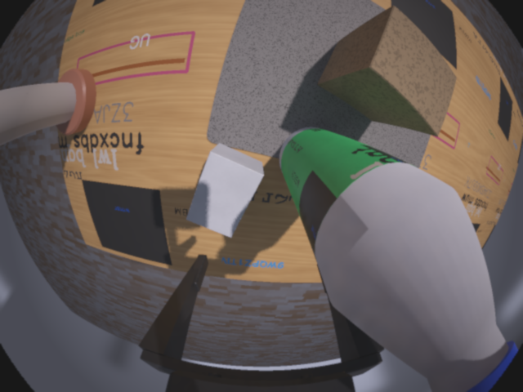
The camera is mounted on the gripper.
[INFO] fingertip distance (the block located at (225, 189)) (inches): 3
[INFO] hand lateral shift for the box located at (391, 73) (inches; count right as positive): +3
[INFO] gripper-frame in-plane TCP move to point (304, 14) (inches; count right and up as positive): [+2, +8]
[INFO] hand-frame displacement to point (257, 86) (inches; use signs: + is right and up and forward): [+0, +5, +4]
